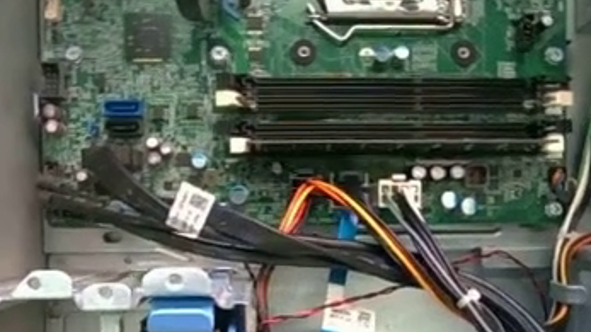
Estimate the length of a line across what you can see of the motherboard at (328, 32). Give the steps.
Real span ≈ 24.3 cm
Edge pixels: (41, 32), (566, 32)
Span in the image = 566 − 41 = 525 px
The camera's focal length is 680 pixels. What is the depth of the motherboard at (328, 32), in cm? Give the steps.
Depth = focal length × real span / span in the image = 680 × 24.3 / 525 = 31.5 cm
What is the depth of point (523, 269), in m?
0.327
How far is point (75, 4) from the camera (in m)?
0.305
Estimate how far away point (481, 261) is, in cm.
32.6
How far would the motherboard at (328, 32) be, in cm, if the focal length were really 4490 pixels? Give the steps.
Depth = focal length × real span / span in the image = 4490 × 24.3 / 525 = 207.8 cm
